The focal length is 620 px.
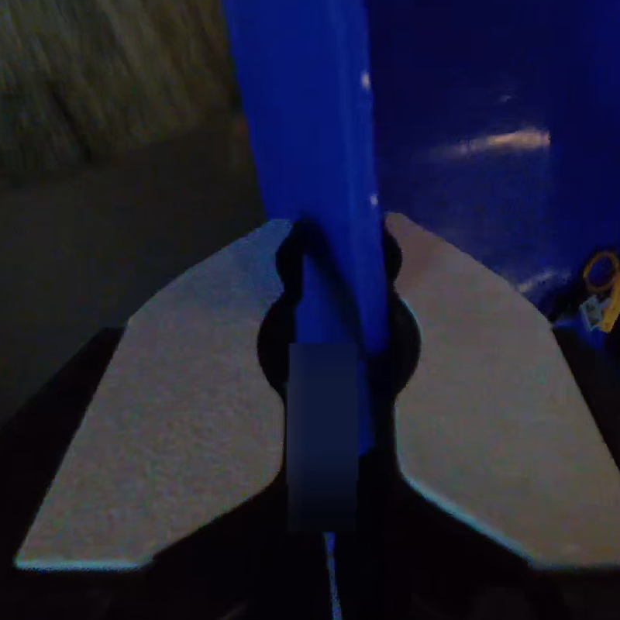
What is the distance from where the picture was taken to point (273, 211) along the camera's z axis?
0.495ft

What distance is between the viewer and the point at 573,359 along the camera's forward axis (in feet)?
0.286

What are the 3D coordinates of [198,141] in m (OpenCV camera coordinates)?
(-0.049, -0.076, 0.275)

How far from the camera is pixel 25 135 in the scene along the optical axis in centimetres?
88.8

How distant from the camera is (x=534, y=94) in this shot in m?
0.215

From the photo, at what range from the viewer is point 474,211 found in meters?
0.223

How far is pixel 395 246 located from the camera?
0.368ft

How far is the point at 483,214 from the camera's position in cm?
22.5

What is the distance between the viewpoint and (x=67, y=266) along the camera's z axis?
24.5 centimetres

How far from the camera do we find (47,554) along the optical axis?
6.7 centimetres
